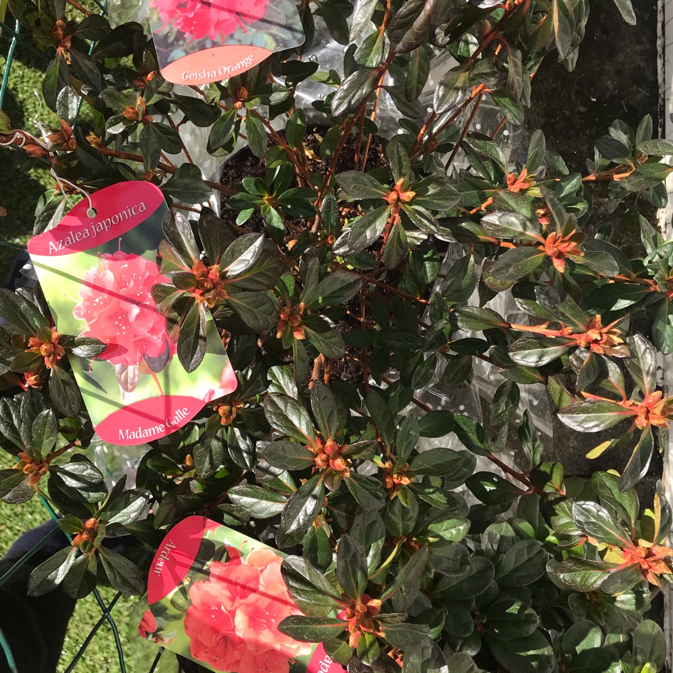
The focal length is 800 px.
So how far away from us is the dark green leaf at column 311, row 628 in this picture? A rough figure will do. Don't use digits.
three hundred one millimetres

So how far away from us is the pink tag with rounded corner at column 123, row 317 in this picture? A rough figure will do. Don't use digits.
three hundred thirty-two millimetres

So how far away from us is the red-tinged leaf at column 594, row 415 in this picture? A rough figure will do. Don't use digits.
three hundred eighteen millimetres

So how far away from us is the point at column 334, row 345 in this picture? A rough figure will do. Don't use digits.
three hundred thirty millimetres

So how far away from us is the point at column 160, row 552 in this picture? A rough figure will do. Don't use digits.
three hundred fifty millimetres

